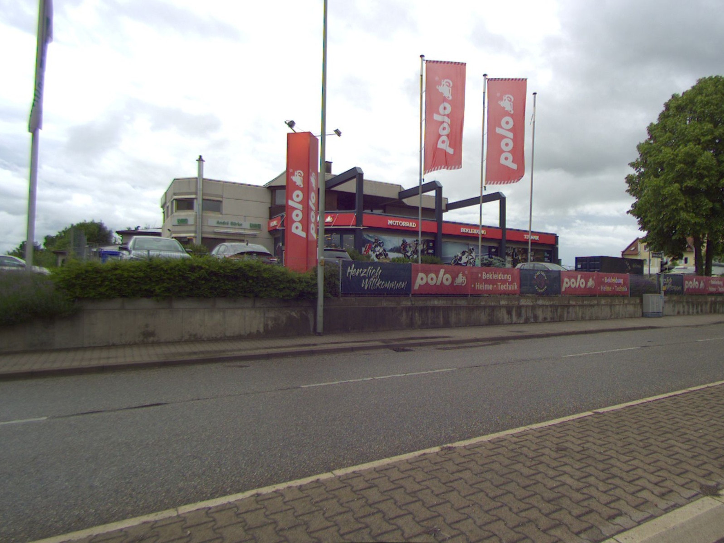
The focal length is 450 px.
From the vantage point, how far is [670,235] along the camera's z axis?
1506 inches

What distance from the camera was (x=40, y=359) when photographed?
8.43 metres

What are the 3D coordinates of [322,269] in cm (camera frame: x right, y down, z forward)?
(-113, -5, 1298)

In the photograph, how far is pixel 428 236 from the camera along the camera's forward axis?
35.4 metres

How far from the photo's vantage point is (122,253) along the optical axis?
34.8 feet

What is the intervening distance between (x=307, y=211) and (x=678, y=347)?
1025 centimetres

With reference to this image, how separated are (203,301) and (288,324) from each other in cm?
225

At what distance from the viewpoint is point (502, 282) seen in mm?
16455

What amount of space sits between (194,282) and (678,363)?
10532mm

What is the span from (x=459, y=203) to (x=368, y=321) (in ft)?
107

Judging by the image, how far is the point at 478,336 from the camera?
12.6 m

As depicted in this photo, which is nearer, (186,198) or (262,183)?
(262,183)

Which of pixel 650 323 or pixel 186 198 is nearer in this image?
pixel 650 323

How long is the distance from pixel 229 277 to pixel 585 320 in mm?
13509

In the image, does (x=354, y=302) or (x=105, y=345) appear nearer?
(x=105, y=345)

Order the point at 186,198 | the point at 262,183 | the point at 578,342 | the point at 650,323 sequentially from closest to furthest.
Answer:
1. the point at 578,342
2. the point at 650,323
3. the point at 262,183
4. the point at 186,198

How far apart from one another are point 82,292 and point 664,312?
76.9ft

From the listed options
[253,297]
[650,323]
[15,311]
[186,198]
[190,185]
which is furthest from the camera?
[186,198]

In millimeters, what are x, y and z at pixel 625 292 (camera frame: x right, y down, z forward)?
(12469, 950, 20397)

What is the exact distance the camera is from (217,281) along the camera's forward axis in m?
11.4

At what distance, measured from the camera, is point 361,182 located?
38.5 m

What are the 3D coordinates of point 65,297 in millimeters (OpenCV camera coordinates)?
(-6298, 541, 9867)

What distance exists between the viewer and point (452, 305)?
15084mm
